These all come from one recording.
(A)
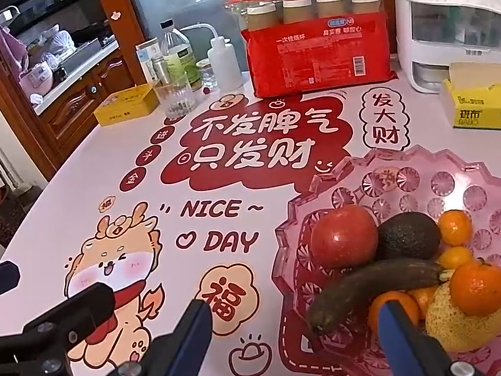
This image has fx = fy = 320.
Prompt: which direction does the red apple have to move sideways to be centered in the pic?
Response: Left

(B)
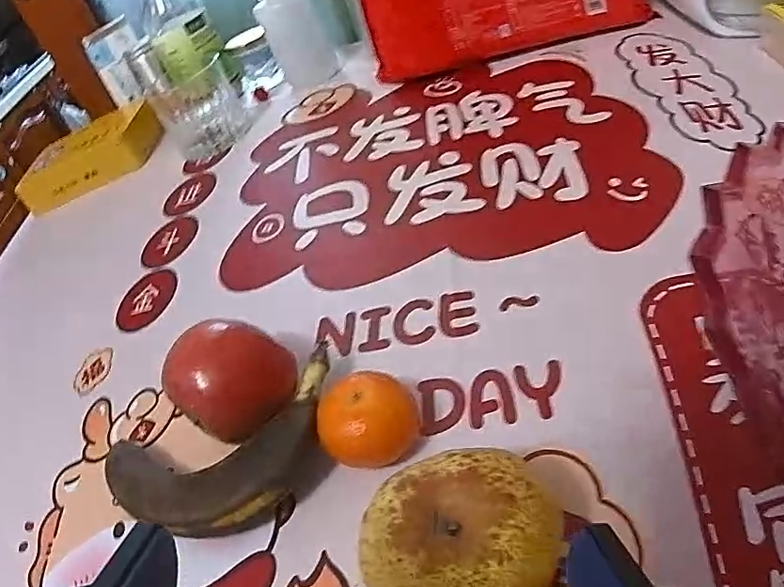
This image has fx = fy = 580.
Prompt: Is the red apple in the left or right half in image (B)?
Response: Left

